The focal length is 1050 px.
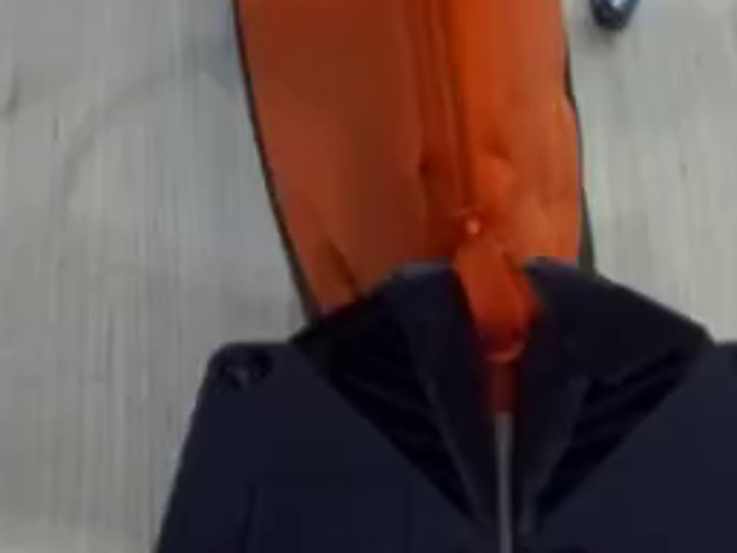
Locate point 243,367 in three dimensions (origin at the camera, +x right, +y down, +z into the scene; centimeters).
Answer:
(-1.7, 1.2, 14.7)

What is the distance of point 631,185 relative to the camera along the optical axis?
0.974ft

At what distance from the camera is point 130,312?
0.29 m

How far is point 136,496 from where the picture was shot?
0.910 feet

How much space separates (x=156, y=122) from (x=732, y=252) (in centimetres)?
16.7

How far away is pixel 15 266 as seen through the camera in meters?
0.29

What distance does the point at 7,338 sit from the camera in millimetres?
285

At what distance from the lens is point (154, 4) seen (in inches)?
12.04

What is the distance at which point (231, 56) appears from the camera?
0.30 metres

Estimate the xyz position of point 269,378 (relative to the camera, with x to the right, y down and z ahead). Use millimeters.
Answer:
(-13, 14, 145)

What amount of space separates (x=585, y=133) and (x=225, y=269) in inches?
4.27

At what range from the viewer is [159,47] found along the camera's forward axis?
0.995 feet

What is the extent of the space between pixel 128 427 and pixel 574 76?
0.16 meters

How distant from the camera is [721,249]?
294 millimetres

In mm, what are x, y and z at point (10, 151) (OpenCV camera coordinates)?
(-96, -34, 296)
